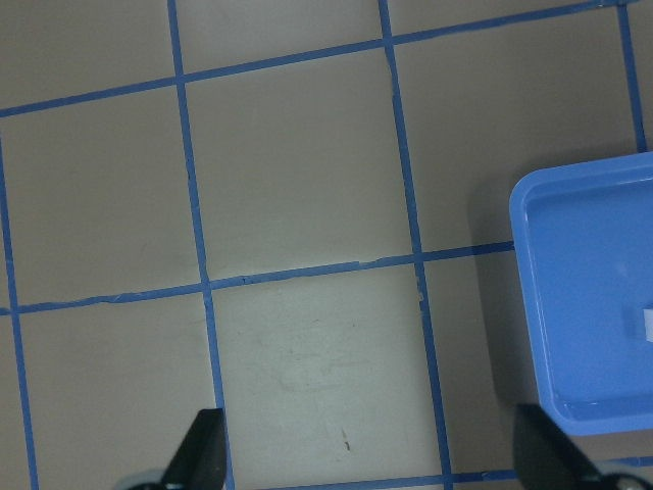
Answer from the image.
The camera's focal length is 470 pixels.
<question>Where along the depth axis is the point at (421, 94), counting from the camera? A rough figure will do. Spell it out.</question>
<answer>Fifty-two centimetres</answer>
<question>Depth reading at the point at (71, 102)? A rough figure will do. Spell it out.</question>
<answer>Fifty-seven centimetres</answer>
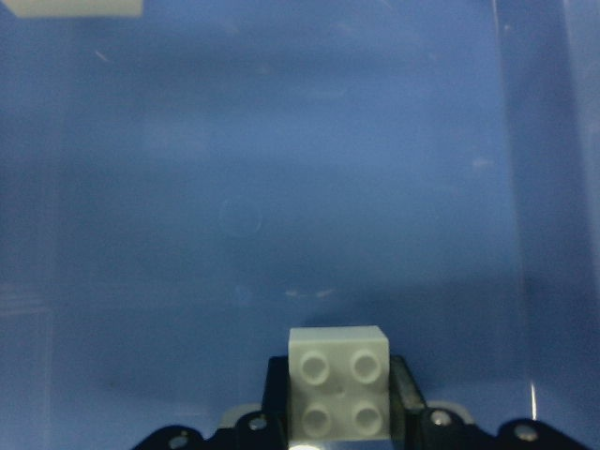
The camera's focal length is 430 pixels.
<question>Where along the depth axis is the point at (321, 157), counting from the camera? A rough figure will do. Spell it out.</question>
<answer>Seventeen centimetres</answer>
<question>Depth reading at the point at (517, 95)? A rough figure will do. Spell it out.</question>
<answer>Eighteen centimetres</answer>
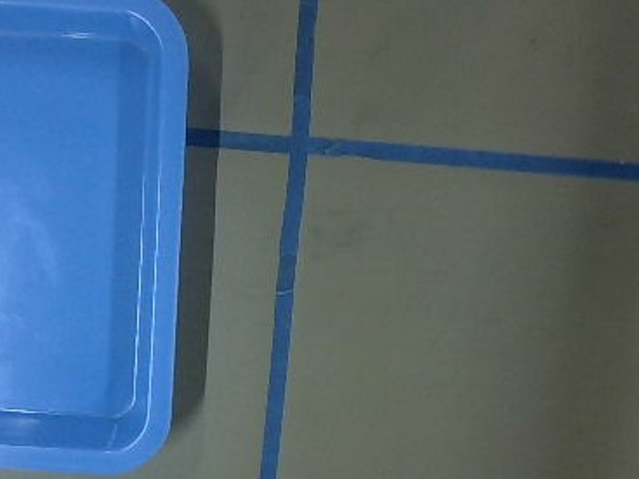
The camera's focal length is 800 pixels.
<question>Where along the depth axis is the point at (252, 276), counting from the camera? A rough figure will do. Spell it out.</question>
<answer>Forty-seven centimetres</answer>
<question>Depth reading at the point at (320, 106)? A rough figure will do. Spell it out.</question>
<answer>Forty-six centimetres</answer>
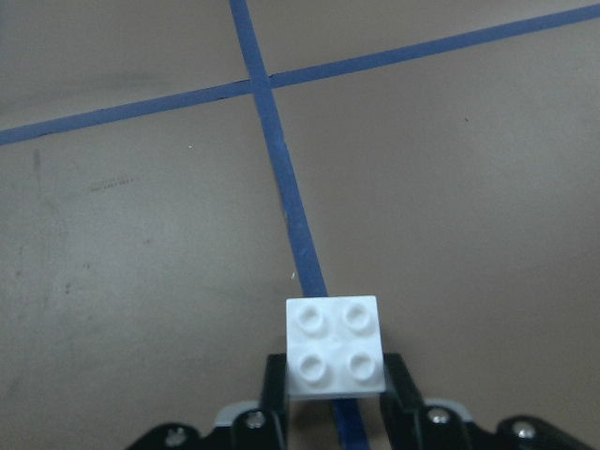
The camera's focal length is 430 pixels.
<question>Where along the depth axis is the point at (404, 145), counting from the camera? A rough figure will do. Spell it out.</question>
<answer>Twenty-one centimetres</answer>
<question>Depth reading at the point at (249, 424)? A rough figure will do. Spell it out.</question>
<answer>Eleven centimetres</answer>
